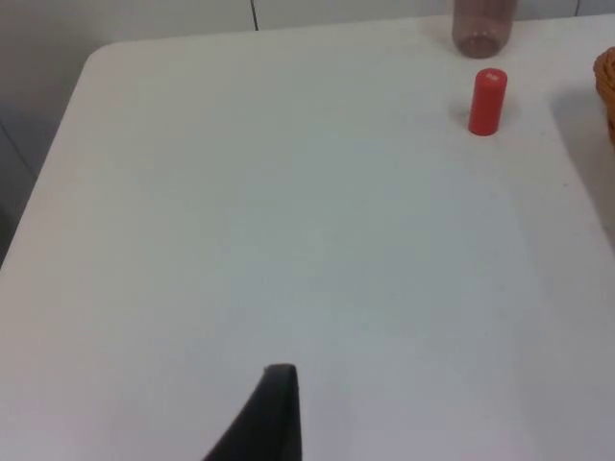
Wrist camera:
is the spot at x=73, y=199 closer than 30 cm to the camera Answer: No
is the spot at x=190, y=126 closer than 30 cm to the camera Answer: No
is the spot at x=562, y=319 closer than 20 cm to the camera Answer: No
